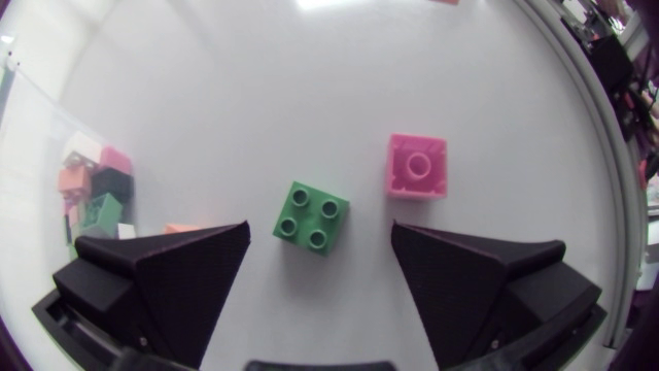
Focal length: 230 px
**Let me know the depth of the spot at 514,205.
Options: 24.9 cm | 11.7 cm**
11.7 cm

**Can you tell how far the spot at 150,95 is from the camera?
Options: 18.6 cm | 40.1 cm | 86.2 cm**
18.6 cm

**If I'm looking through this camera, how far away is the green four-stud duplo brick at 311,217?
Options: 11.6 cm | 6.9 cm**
11.6 cm

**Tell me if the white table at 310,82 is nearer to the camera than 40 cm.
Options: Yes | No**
Yes

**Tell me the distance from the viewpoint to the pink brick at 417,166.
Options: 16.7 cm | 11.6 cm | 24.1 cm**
11.6 cm

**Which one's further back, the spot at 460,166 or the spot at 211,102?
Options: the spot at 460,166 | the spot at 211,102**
the spot at 211,102

